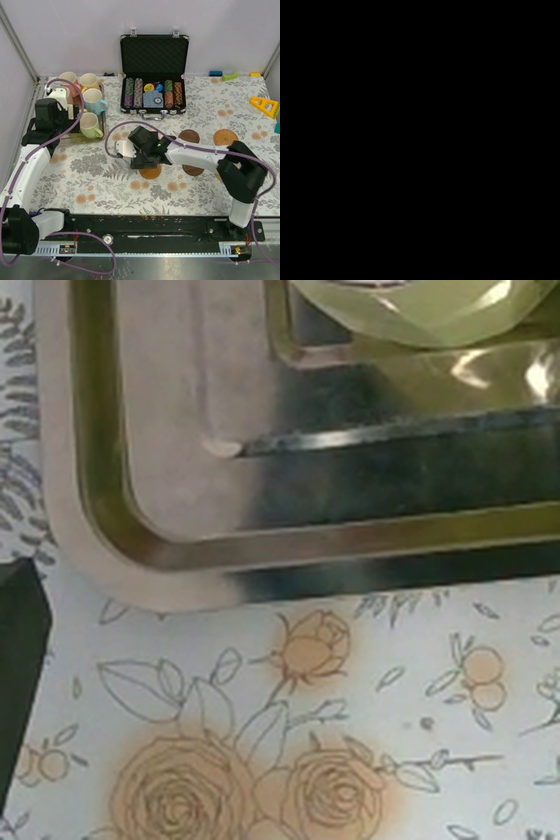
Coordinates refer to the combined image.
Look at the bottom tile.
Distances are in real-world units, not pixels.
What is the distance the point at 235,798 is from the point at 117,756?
0.034m

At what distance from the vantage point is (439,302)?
24.2 cm

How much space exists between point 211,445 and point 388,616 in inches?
2.65

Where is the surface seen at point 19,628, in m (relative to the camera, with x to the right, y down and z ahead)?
(-0.029, 0.007, 0.147)

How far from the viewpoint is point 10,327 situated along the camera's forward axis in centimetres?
36.1

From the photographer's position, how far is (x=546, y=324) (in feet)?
1.046

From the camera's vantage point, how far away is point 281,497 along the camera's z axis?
13.35 inches

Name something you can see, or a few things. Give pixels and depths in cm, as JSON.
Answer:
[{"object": "tray", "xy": [147, 549], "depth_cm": 34.3}]

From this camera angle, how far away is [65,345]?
346mm

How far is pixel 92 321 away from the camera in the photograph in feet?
1.148

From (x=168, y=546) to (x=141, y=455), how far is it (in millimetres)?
26

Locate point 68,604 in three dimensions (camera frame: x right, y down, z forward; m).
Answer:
(-0.056, 0.011, 0.355)

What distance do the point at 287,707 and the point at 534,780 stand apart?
67mm

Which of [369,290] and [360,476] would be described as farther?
[360,476]

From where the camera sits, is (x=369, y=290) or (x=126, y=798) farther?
(x=126, y=798)

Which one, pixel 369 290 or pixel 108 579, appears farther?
pixel 108 579

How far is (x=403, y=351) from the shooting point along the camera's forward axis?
331 millimetres

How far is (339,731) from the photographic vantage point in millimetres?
335
